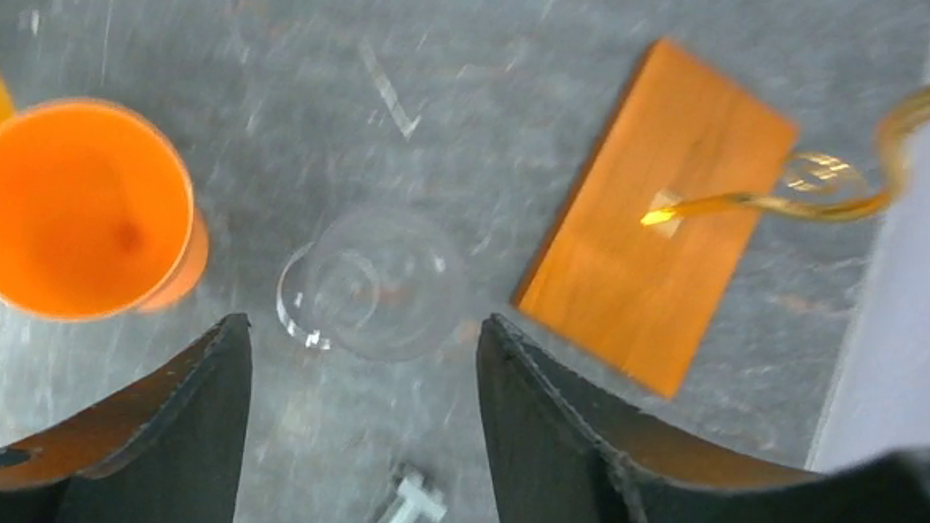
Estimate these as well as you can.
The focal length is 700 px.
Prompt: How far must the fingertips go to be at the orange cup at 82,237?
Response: 236 mm

